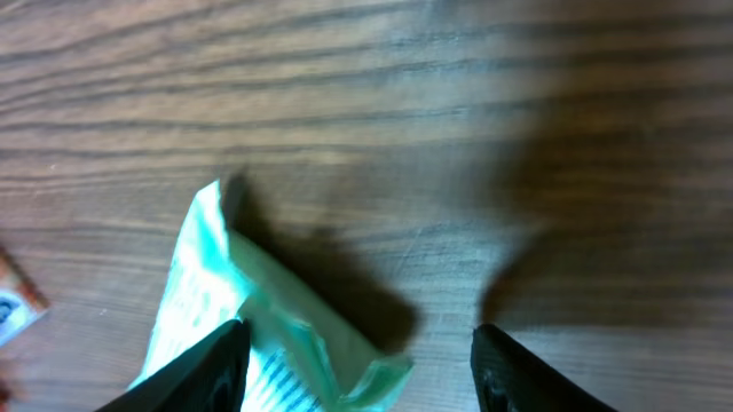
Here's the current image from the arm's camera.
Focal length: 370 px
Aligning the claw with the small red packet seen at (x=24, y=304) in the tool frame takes 161 mm left and 45 mm down.
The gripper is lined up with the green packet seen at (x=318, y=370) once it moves 12 mm left and 10 mm down.
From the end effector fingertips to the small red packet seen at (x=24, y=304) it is 180 mm.
